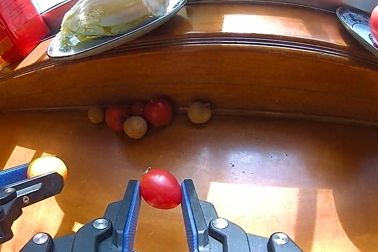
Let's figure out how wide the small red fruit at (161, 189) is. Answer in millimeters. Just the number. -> 24
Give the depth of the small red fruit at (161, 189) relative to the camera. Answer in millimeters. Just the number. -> 110
